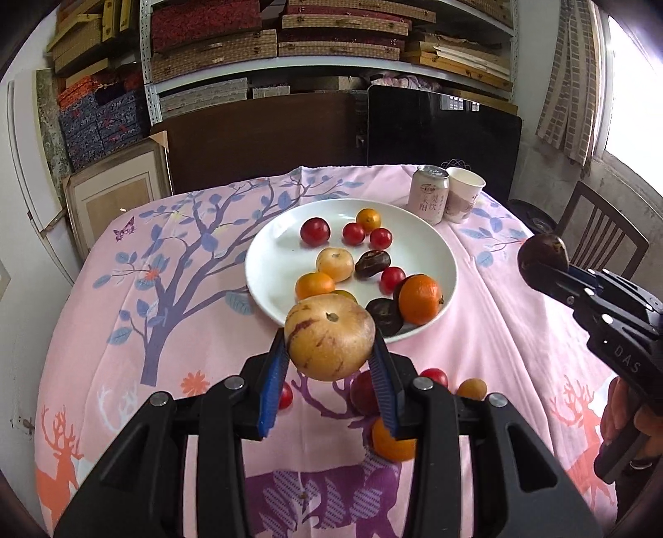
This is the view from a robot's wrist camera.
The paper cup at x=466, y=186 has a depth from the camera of 34.9 centimeters.
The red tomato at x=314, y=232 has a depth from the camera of 32.9 centimeters.
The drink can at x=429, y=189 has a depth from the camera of 35.7 centimeters.
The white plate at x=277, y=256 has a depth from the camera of 32.9 centimeters.
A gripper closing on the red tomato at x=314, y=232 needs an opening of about 3.8 centimeters.
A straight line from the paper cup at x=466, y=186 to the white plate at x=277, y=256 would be 31.2 centimeters long.
